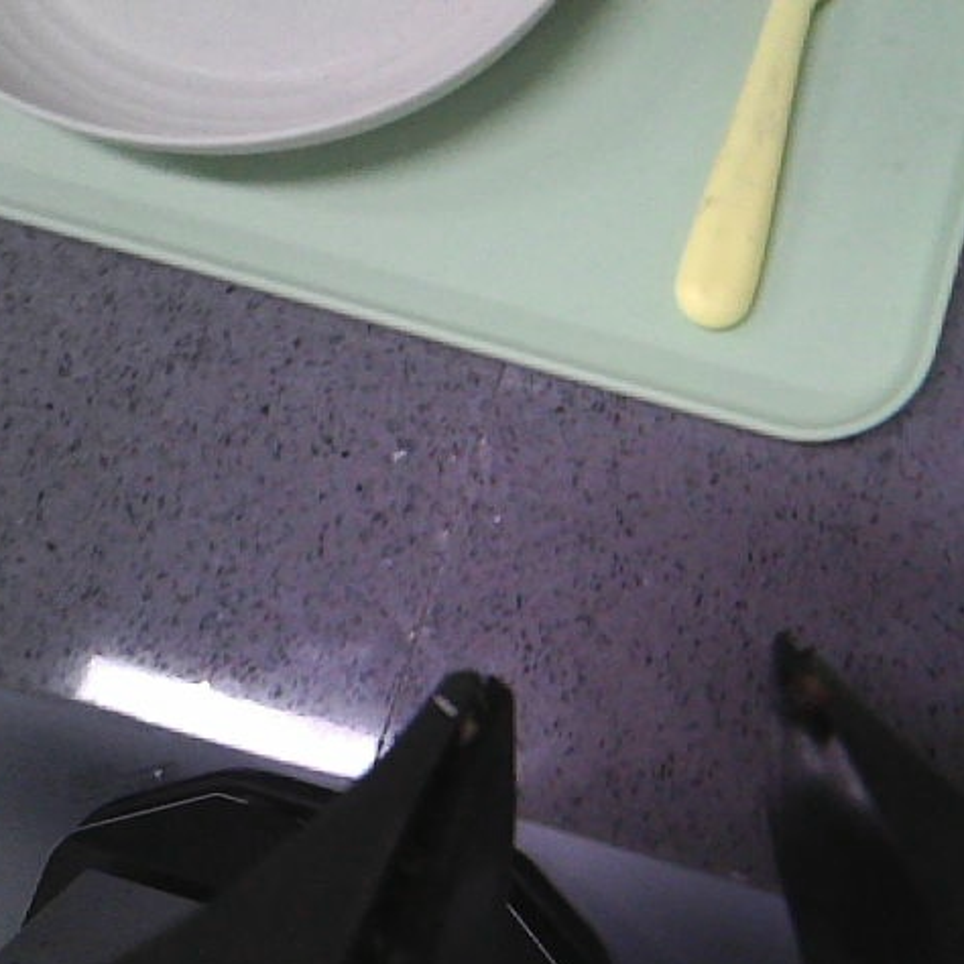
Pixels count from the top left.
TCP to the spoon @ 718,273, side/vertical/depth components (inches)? From the current fingertip position, the spoon is reached by moving 0.9 inches to the right, 0.9 inches up and 7.0 inches forward.
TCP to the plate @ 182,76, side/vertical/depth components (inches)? From the current fingertip position, the plate @ 182,76 is reached by moving 5.2 inches to the left, 2.9 inches up and 8.5 inches forward.
